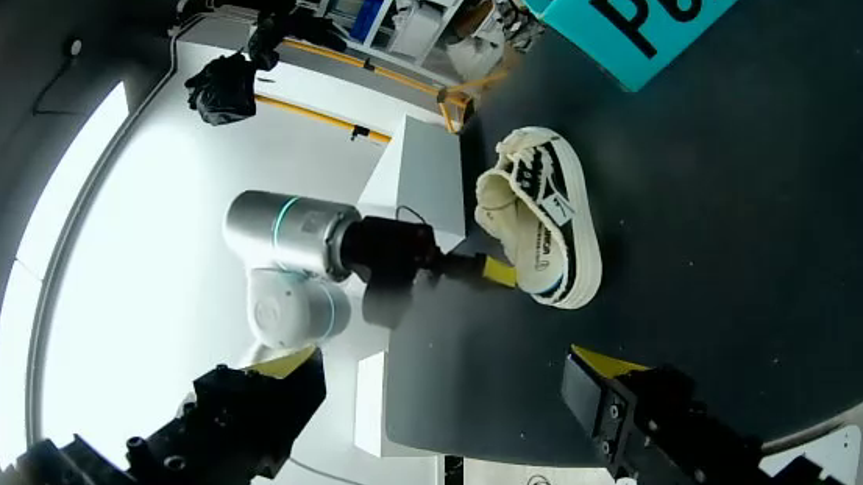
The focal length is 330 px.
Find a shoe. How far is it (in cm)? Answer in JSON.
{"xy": [532, 206], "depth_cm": 32.2}
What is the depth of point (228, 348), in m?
1.272
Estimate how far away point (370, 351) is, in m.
1.637
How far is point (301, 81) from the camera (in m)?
1.914
